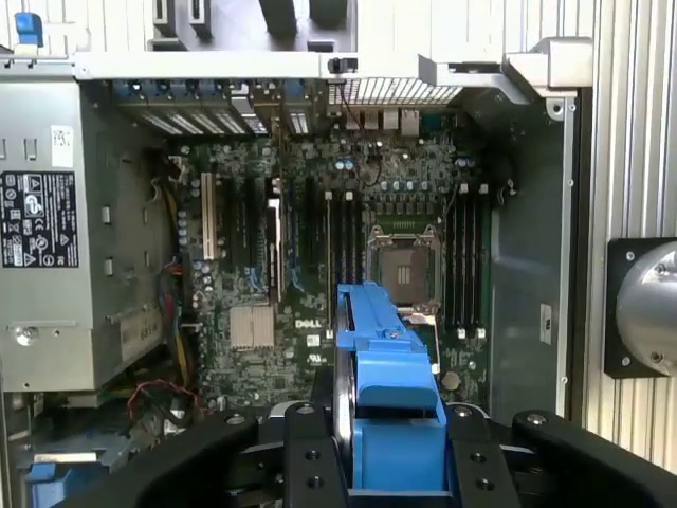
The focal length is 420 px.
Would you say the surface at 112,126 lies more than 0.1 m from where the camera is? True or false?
true
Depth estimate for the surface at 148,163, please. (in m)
0.373 m
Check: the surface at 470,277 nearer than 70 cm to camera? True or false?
true
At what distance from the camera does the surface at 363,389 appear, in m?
0.103 m
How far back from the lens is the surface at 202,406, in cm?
43.5 cm
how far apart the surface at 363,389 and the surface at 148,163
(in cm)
34.4 cm
